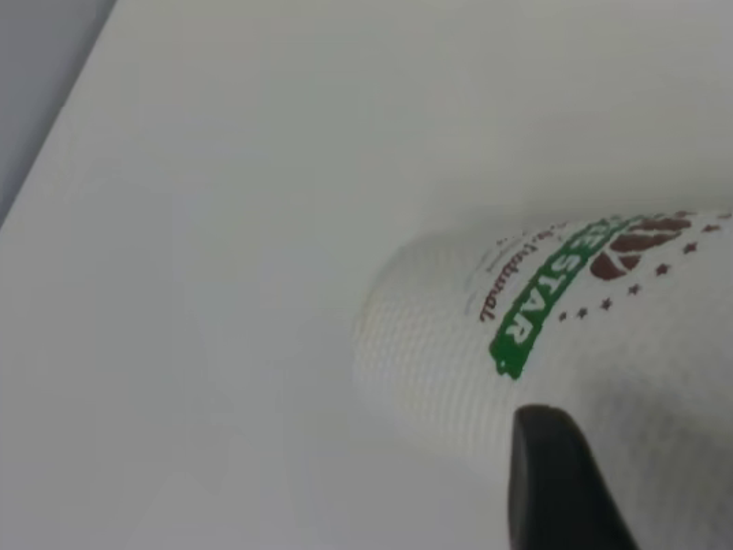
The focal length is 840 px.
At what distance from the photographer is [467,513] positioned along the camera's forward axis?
28.2 cm

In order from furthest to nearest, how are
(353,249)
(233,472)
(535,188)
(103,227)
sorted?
1. (103,227)
2. (233,472)
3. (353,249)
4. (535,188)

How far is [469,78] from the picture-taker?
264mm

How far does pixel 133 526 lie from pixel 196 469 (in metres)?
0.07

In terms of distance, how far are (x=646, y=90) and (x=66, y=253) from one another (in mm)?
348

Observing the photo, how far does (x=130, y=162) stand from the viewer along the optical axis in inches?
16.11

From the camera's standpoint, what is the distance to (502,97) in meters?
0.26

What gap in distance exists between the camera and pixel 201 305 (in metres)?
0.38

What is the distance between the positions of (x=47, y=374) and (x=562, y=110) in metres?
0.37

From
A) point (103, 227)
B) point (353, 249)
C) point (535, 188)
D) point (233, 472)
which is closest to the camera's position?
point (535, 188)

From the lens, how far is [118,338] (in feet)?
1.41

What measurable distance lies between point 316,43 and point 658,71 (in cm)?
13.3

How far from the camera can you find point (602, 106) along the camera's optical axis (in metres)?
0.23

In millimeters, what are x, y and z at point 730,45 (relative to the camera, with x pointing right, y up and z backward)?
(90, 57, -209)

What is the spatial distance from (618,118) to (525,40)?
1.54 inches

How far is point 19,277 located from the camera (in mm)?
522

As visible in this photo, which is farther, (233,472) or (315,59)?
(233,472)

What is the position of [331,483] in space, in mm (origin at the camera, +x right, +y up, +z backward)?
(-14, -82, -328)

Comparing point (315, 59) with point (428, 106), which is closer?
point (428, 106)

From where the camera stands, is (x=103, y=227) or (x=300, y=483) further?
(x=103, y=227)

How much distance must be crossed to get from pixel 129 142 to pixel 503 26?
8.71 inches

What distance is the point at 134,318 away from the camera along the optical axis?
0.42 m

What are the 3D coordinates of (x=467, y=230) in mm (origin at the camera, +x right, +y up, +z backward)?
(32, 14, -270)
